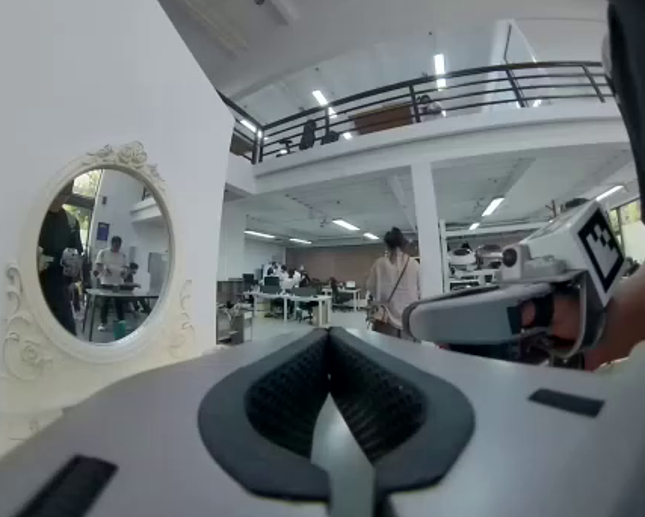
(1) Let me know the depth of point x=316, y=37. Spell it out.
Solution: Nine feet.
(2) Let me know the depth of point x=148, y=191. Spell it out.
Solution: Two feet.
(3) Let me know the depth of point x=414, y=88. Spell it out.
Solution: Eight feet.
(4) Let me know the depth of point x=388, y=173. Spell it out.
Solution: Eight feet.
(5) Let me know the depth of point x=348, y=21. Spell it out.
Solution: Nine feet.
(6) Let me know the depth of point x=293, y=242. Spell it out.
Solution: Eighteen feet.
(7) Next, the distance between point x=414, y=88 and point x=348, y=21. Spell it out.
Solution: Six feet.
